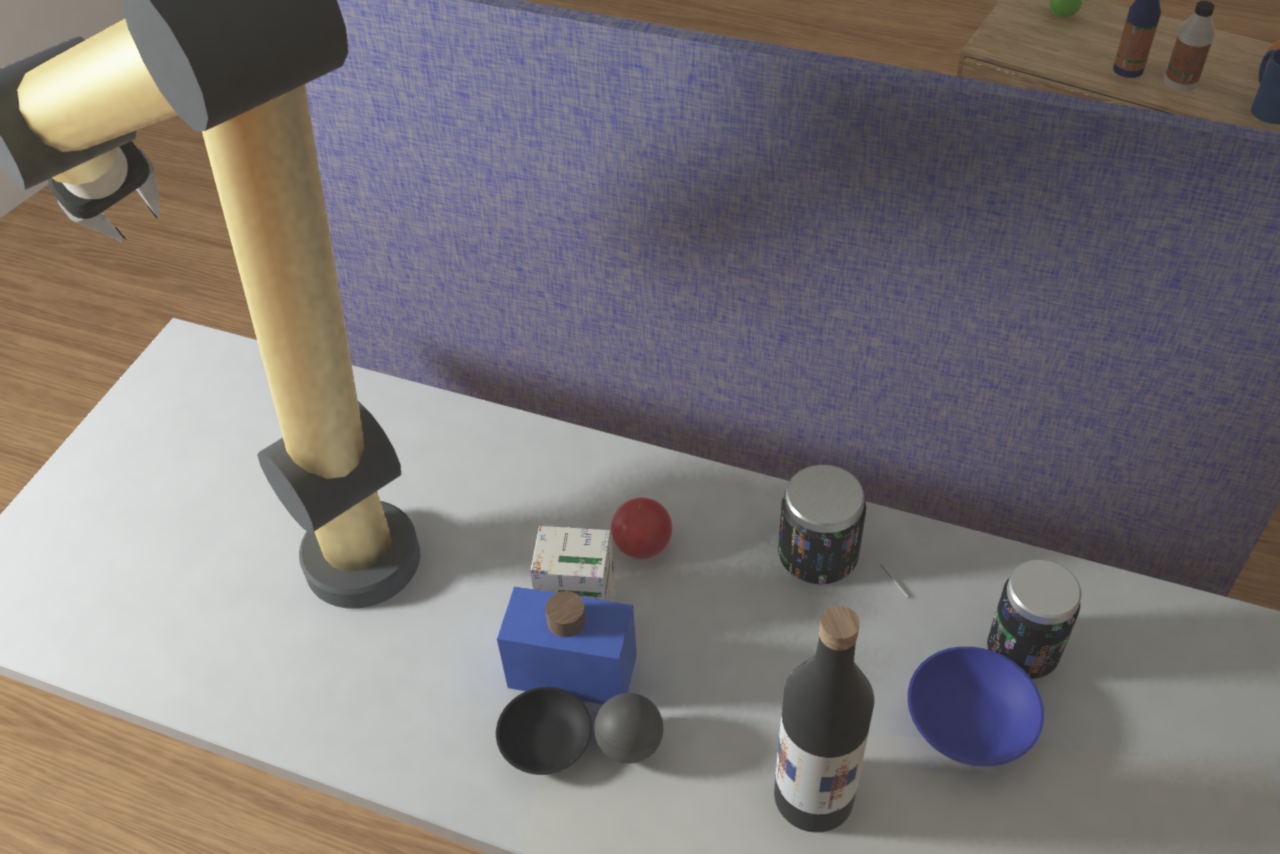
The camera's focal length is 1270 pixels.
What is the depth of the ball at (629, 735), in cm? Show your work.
Physical size ≈ 6.5 cm
Endpoints: (629, 693), (629, 763)
Size in pixels = 763 - 693 = 70 px
Distance = focal length × physical size / size in pixels = 1270 × 6.5 / 70 = 117.9 cm
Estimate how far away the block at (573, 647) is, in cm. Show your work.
Physical size ≈ 13.8 cm
Endpoints: (498, 635), (635, 657)
Size in pixels = √((635 - 498)² + (657 - 635)²) = 139 px
Distance = focal length × physical size / size in pixels = 1270 × 13.8 / 139 = 126.1 cm
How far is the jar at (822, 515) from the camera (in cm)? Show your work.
Physical size ≈ 12.8 cm
Endpoints: (817, 583), (827, 465)
Size in pixels = √((827 - 817)² + (583 - 465)²) = 118 px
Distance = focal length × physical size / size in pixels = 1270 × 12.8 / 118 = 137.8 cm
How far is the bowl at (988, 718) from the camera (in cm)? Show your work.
Physical size ≈ 12.6 cm
Endpoints: (927, 658), (1024, 754)
Size in pixels = √((1024 - 927)² + (754 - 658)²) = 136 px
Distance = focal length × physical size / size in pixels = 1270 × 12.6 / 136 = 117.7 cm
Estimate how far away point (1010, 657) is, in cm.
126.5
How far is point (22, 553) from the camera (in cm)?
143.5
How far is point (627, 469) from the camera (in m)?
1.485
